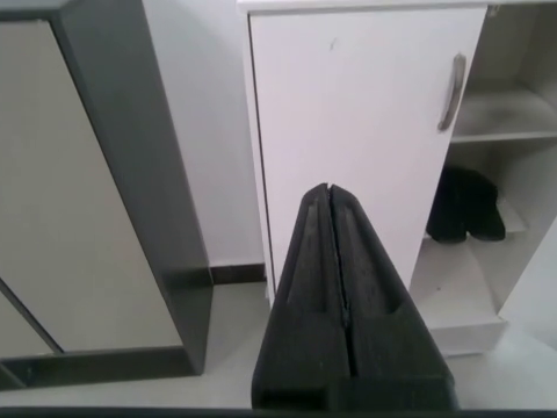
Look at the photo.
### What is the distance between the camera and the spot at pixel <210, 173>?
80.0 cm

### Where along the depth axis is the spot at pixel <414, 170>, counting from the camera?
48.6 cm

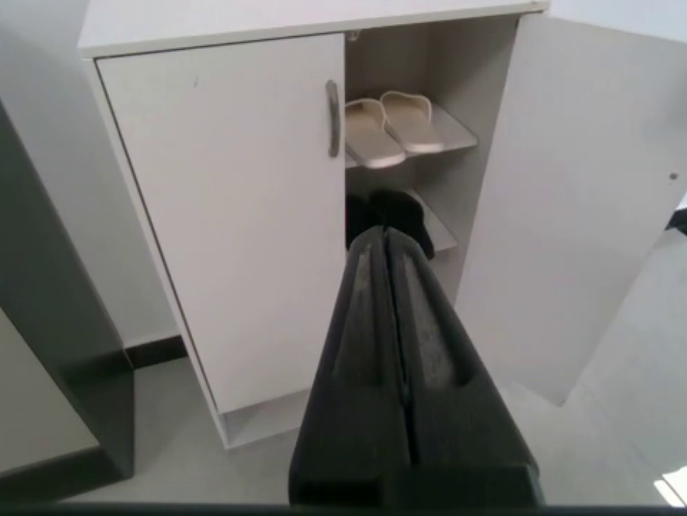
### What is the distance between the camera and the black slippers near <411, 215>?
84.2 cm

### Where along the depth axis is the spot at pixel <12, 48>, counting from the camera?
61.1 cm

